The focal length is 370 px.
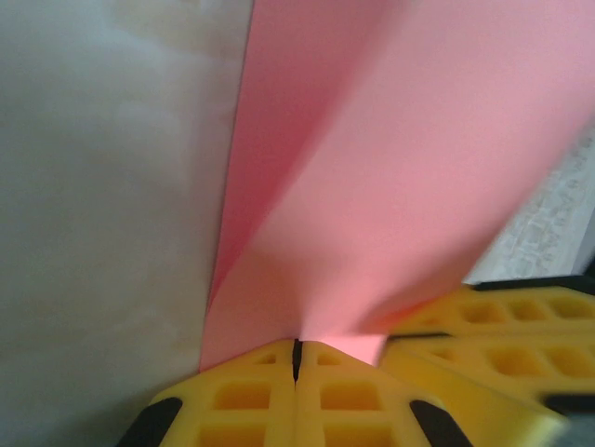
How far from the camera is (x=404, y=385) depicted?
0.226 ft

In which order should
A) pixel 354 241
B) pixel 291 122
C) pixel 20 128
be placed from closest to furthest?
pixel 20 128
pixel 291 122
pixel 354 241

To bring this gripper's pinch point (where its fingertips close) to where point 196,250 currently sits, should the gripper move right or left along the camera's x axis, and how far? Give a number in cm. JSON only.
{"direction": "left", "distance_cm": 1.8}

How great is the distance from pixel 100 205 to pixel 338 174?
49 mm

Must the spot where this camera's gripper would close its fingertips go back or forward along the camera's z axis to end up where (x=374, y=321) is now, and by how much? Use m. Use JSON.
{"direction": "forward", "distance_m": 0.020}

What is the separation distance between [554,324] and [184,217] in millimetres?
95

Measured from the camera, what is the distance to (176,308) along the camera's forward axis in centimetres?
6.7

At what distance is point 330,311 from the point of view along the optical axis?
0.099m

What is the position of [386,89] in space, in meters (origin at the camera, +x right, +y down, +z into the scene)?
(0.021, -0.030, 0.079)

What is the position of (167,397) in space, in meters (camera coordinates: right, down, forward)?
(-0.022, 0.030, 0.064)

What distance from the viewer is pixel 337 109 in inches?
2.91

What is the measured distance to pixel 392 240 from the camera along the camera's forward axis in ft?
0.335

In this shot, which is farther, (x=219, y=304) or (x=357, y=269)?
(x=357, y=269)

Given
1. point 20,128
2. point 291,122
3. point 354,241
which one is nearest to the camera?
point 20,128

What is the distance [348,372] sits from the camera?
0.241ft

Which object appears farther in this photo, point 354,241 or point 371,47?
point 354,241

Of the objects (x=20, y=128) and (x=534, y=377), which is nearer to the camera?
(x=20, y=128)

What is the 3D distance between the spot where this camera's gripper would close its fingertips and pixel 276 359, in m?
0.015

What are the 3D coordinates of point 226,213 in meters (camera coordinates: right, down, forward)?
(-0.012, -0.002, 0.069)

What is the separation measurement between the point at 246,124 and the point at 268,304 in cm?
4.1

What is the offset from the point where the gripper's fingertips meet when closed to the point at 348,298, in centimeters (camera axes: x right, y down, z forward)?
(1.5, -1.4, 0.7)

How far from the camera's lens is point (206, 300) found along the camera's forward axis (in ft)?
0.238

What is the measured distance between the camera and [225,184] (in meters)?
0.066

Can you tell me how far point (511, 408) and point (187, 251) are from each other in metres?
0.074

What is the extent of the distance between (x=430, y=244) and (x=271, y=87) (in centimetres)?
7.6

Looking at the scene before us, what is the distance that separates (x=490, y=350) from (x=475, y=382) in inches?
0.41

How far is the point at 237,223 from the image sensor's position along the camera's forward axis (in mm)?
71
